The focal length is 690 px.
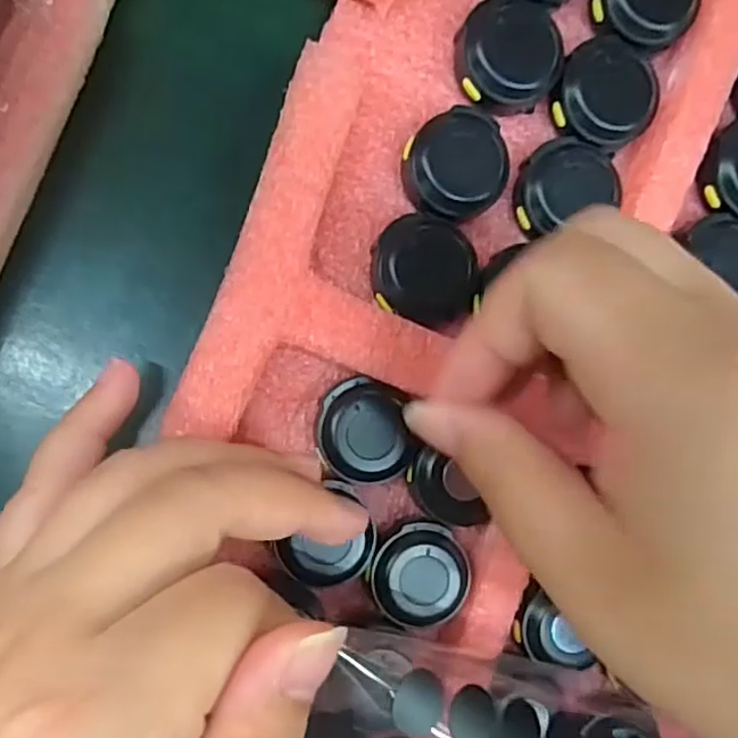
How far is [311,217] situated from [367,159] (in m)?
0.032

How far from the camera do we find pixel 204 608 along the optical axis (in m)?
0.122

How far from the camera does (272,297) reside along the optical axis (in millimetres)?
188

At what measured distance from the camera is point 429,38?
216 millimetres

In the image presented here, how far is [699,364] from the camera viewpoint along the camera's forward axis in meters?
0.125

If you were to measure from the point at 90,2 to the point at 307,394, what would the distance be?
119mm

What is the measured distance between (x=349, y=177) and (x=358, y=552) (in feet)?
0.358

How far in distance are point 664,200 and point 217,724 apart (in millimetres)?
189

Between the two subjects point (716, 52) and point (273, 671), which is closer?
point (273, 671)

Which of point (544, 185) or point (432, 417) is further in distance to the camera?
point (544, 185)

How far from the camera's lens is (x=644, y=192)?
0.712 feet

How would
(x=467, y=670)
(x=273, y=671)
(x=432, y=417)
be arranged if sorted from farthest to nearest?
(x=467, y=670), (x=432, y=417), (x=273, y=671)

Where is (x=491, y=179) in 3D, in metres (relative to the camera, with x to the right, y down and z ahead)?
(0.034, -0.053, 0.209)

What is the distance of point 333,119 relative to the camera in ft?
0.634

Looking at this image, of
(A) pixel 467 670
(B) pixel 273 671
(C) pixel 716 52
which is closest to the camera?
(B) pixel 273 671

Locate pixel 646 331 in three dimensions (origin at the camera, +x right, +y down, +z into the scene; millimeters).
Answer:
(49, -6, 130)

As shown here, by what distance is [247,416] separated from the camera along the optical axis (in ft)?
0.660

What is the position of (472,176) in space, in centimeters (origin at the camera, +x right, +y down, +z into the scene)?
(2.9, -5.4, 20.7)

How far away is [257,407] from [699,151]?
0.498ft

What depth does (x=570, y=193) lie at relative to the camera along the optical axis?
0.699ft

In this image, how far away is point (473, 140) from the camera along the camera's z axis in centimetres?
20.6

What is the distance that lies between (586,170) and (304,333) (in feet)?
0.314

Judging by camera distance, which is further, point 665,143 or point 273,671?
point 665,143
